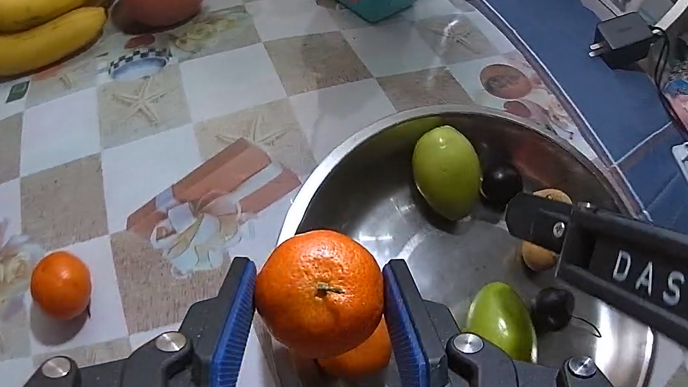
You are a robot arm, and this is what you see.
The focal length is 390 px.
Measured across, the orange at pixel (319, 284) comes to 37 millimetres.
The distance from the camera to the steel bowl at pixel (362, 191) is 221 millimetres.
